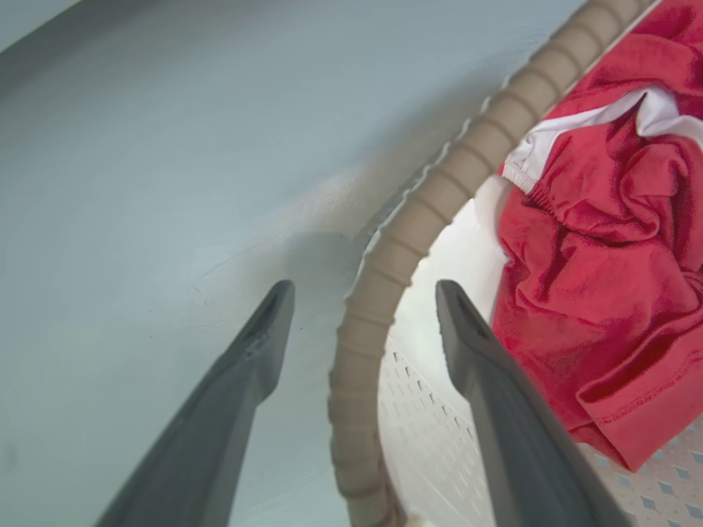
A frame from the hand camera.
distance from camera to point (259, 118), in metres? Depth: 0.212 m.
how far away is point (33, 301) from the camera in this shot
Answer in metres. About 0.205 m from the camera.
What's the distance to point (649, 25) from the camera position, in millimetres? Looks like 147 mm.
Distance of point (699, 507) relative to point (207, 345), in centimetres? Straight line: 28.0 cm.
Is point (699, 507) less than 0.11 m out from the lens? No.
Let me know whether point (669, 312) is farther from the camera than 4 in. Yes.
